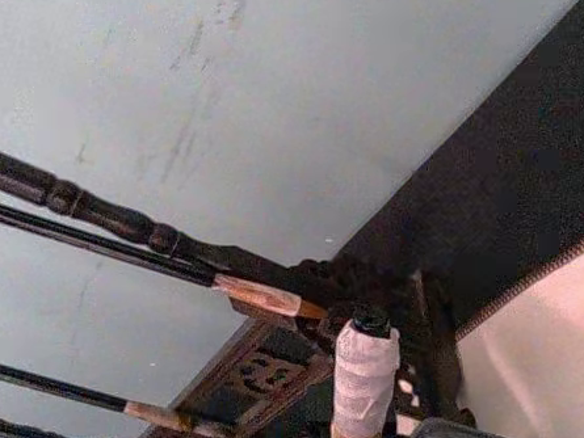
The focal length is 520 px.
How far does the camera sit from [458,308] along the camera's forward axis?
11.10 inches

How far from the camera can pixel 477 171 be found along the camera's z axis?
317 millimetres

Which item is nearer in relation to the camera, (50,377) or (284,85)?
(284,85)

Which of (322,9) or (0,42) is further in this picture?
(0,42)

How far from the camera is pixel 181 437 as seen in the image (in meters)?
0.358

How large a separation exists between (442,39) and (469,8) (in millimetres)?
23

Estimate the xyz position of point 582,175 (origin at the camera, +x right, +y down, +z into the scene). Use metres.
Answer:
(0.140, -0.021, 0.240)

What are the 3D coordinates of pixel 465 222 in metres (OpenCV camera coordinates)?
(0.105, 0.002, 0.308)

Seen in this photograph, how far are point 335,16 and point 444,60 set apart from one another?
76mm

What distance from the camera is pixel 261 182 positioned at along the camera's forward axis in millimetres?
409

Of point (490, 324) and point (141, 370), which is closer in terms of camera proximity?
point (490, 324)

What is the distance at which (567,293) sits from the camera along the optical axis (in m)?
0.217

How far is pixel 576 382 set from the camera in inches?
7.81

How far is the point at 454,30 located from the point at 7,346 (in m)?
0.567

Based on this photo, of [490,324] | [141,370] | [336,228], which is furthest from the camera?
[141,370]

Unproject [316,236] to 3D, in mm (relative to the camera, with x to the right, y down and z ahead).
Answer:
(22, 16, 448)

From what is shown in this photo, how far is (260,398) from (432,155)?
0.206 m

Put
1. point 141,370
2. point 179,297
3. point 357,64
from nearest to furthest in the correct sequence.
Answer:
point 357,64, point 179,297, point 141,370

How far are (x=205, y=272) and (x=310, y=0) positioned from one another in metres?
0.184

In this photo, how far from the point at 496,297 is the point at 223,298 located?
0.313m

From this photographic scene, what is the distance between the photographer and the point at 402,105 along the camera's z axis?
35.4cm

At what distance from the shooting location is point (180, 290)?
1.677ft

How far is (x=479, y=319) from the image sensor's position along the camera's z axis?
260 millimetres
